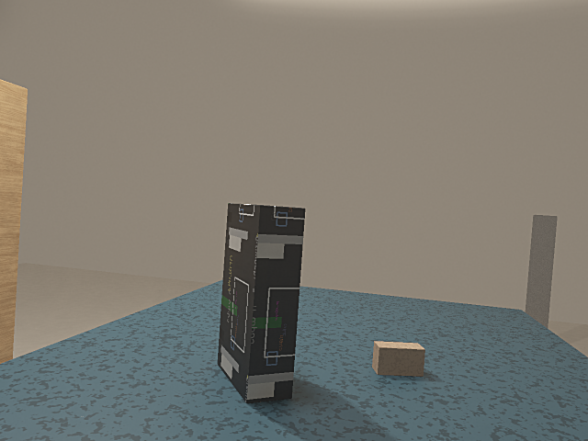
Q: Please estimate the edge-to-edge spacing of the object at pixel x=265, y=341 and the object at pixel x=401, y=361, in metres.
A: 0.165 m
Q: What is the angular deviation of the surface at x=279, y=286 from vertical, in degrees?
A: 0 degrees
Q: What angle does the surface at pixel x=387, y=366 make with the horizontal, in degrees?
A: 90 degrees
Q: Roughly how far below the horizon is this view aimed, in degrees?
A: 1 degree
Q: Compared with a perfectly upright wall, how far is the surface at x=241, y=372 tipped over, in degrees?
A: 0 degrees
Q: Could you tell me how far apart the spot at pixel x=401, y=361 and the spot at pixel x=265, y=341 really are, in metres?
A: 0.251 m
